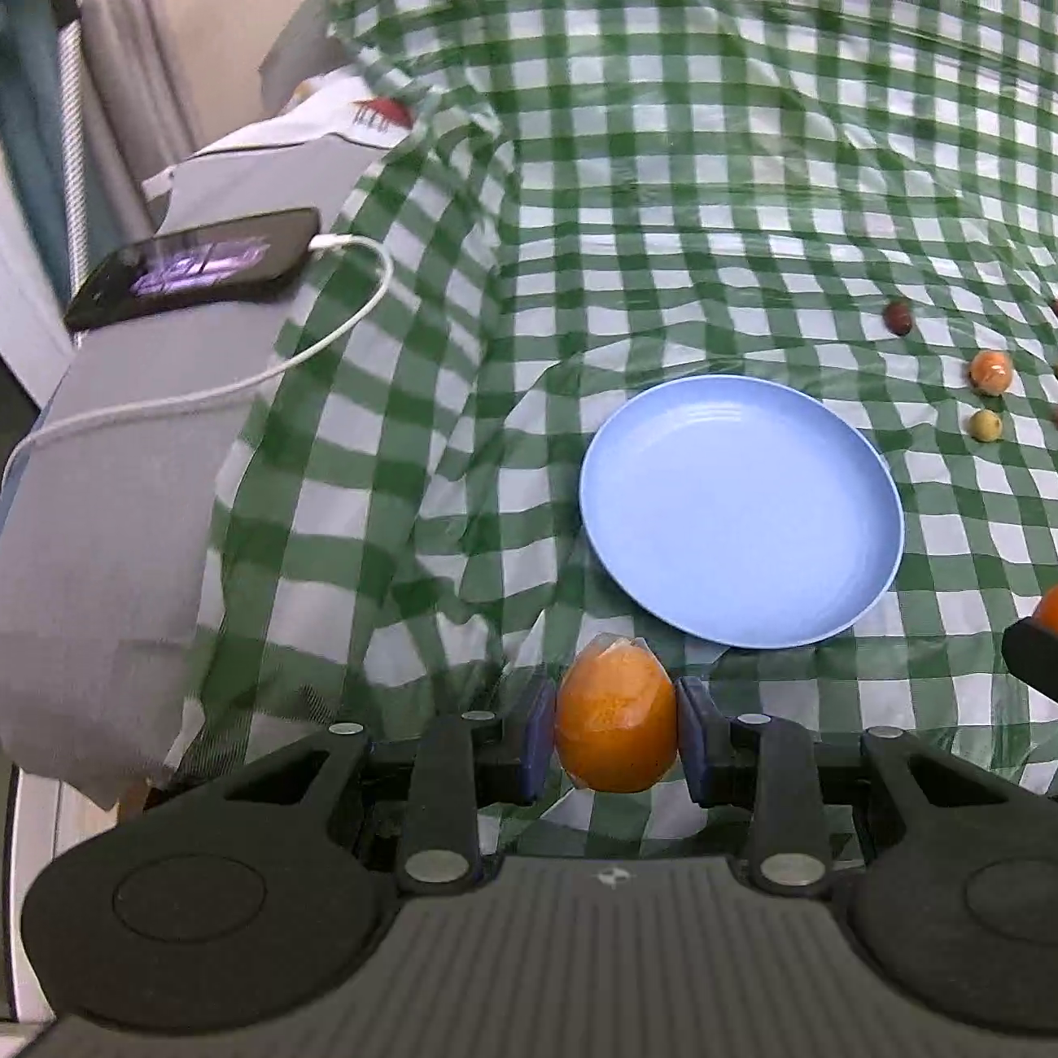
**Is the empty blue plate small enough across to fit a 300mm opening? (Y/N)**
Y

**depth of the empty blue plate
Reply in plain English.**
Somewhere near 373mm.

